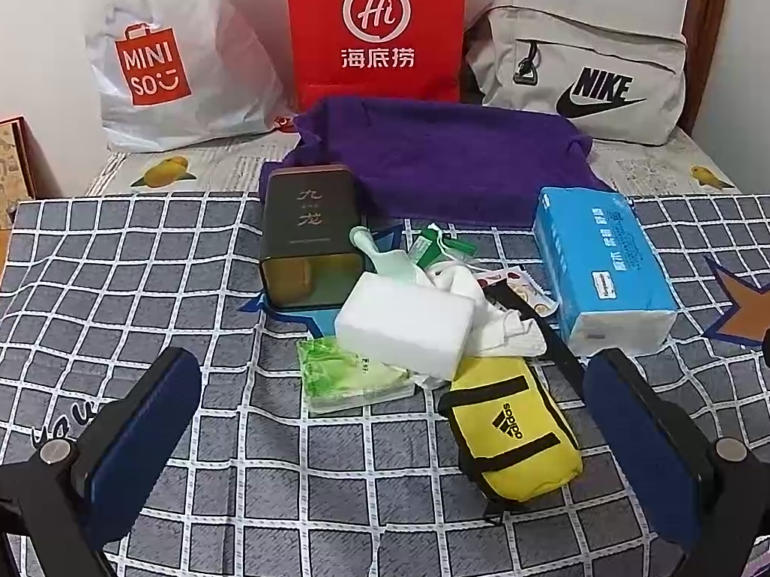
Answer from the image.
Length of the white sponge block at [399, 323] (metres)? about 0.080 m
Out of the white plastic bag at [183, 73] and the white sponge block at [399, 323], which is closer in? the white sponge block
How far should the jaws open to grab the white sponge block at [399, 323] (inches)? about 2.1 in
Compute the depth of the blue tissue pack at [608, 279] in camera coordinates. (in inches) about 12.6 in
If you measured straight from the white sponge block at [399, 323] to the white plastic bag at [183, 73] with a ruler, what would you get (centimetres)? about 39.5 cm
